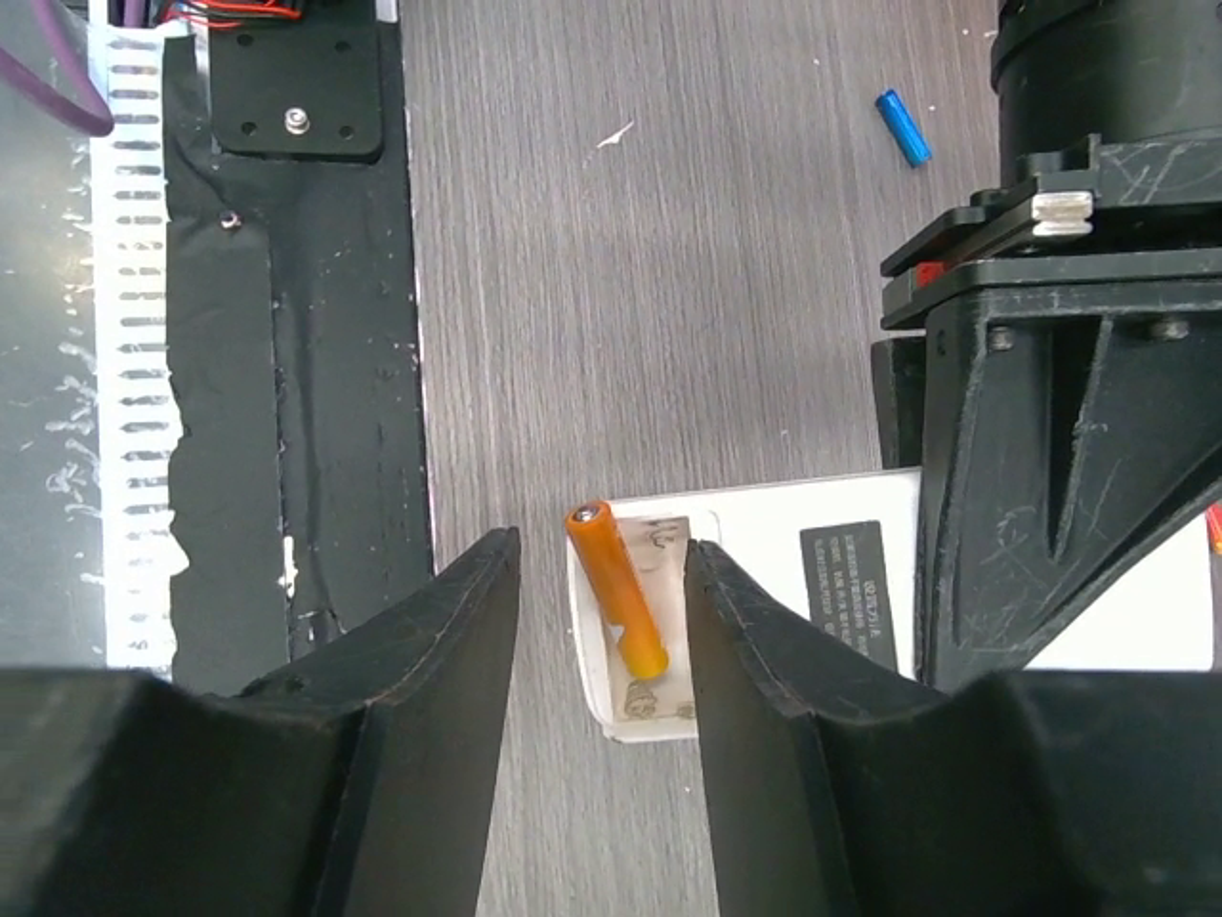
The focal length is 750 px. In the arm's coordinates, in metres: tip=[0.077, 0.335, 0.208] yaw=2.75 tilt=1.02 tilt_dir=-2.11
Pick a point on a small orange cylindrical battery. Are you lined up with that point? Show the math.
Small orange cylindrical battery: at (592, 526)
Going straight down, the gripper lands at: (592, 548)
Gap right in the picture ≈ 0.000 m
Gap up in the picture ≈ 0.004 m
Picture right, in the arm's axes = (cos(yaw), sin(yaw)) = (cos(2.75), sin(2.75)) = (-0.924, 0.382)
Picture up, in the arm's axes = (-sin(yaw), cos(yaw)) = (-0.382, -0.924)
Move = gap right × picture right + gap up × picture up = 0.000 × (-0.924, 0.382) + 0.004 × (-0.382, -0.924) = (-0.002, -0.004) m
Goal = tip + move = (0.077, 0.335) + (-0.002, -0.004) = (0.075, 0.331) m
Length of the move = √((-0.002)² + (-0.004)²) = 0.004 m
Lined up (within 0.02 m)? 0.004 < 0.02, so yes
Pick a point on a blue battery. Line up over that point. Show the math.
Blue battery: at (905, 132)
Going straight down, the gripper lands at: (592, 548)
Gap right in the picture ≈ 0.206 m
Gap up in the picture ≈ 0.226 m
Picture right, in the arm's axes = (cos(yaw), sin(yaw)) = (cos(2.75), sin(2.75)) = (-0.924, 0.382)
Picture up, in the arm's axes = (-sin(yaw), cos(yaw)) = (-0.382, -0.924)
Move = gap right × picture right + gap up × picture up = 0.206 × (-0.924, 0.382) + 0.226 × (-0.382, -0.924) = (-0.277, -0.130) m
Goal = tip + move = (0.077, 0.335) + (-0.277, -0.130) = (-0.200, 0.205) m
Length of the move = √((-0.277)² + (-0.130)²) = 0.306 m
Lined up before moving (within 0.02 m)? 0.306 ≥ 0.02, so no
